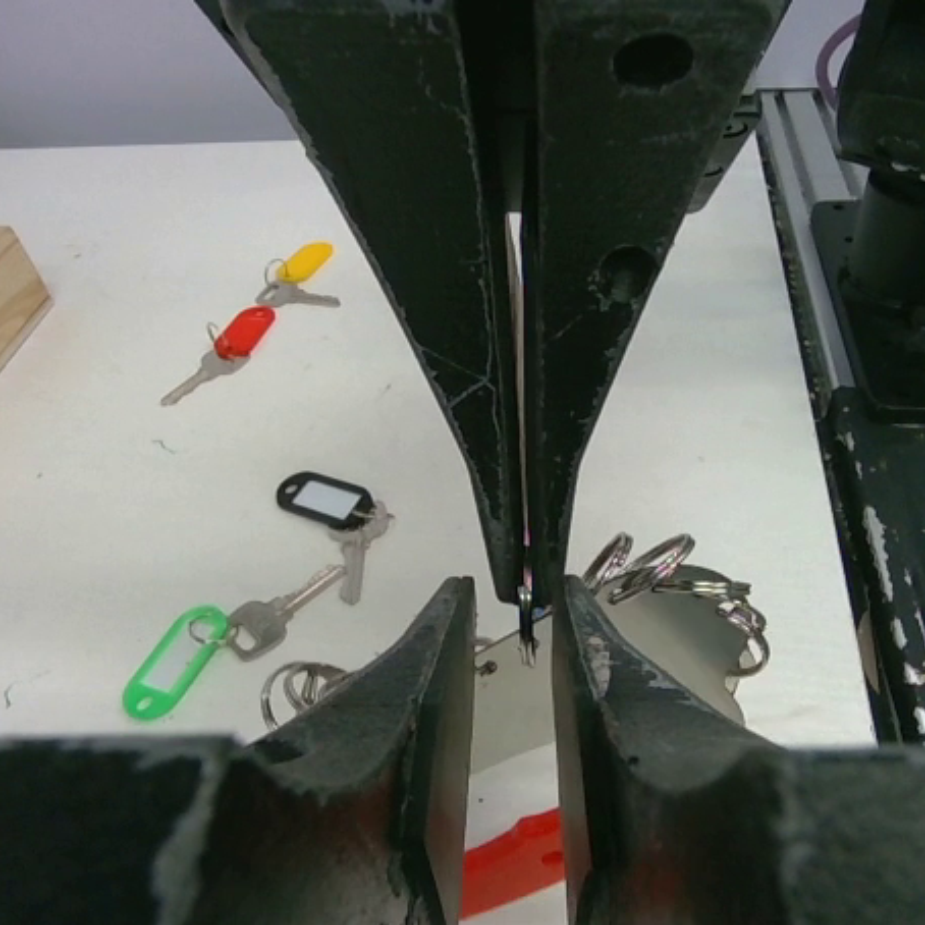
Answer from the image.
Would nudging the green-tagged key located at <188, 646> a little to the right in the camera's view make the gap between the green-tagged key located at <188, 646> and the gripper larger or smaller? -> smaller
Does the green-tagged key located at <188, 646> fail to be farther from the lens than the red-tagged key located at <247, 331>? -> yes
